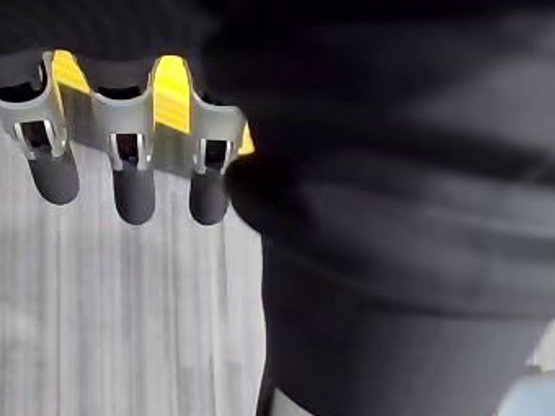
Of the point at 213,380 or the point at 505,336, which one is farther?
the point at 213,380

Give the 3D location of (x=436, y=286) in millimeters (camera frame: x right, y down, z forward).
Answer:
(18, 9, 56)

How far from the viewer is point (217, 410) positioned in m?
0.687

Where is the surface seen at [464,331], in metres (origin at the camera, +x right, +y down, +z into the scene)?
(0.023, 0.015, 0.061)

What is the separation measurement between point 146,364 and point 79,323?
10.9cm

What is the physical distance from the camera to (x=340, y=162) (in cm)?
5.6

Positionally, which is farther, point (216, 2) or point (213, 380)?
point (213, 380)

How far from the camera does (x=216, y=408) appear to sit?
2.249ft

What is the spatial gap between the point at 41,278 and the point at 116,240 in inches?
4.43

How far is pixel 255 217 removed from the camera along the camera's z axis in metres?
0.063

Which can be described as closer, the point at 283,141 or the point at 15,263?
the point at 283,141

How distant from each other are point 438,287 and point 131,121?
5.00 inches

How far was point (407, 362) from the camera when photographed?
6.3 cm

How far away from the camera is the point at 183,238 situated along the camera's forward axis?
0.723 m

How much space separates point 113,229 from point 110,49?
23.74 inches

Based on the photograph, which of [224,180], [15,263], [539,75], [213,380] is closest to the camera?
[539,75]

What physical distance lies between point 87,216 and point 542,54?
0.627 m

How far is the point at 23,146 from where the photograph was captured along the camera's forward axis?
16.0 cm

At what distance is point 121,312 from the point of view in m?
0.620

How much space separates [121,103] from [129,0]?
8.7 cm

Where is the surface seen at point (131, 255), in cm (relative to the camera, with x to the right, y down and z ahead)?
(-19.9, 6.4, 65.1)

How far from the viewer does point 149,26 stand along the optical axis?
0.225ft

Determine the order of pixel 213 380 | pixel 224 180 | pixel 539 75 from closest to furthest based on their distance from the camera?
pixel 539 75
pixel 224 180
pixel 213 380
